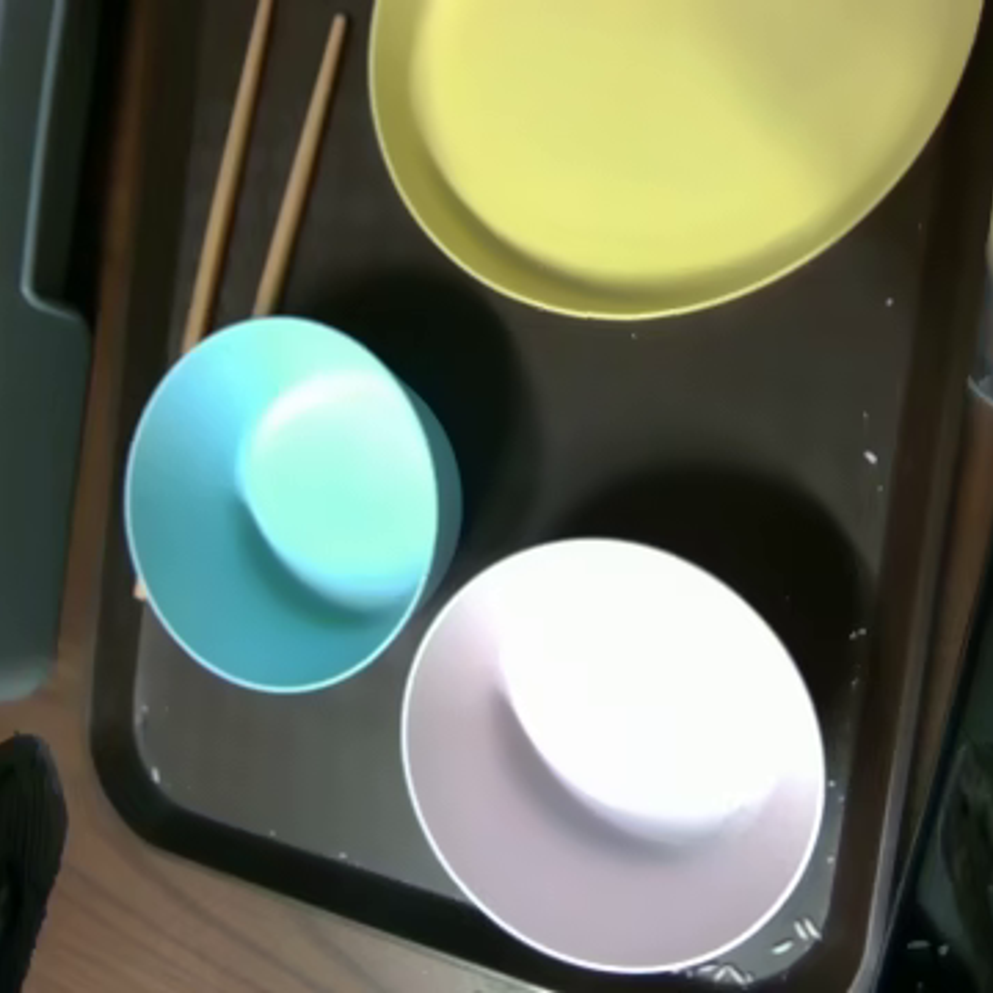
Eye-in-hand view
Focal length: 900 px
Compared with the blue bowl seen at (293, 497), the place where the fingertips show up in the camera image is lower.
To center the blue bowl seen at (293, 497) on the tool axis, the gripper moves 3.0 inches to the left and 2.7 inches down.
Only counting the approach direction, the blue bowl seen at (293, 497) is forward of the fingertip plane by 9.1 inches.
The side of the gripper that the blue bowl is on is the left.
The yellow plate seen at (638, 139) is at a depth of 11.2 inches.
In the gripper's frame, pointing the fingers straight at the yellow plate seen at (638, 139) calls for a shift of 1.8 inches to the right and 2.2 inches up.
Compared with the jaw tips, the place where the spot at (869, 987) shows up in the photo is lower.
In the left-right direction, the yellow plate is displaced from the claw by 1.8 inches to the right.
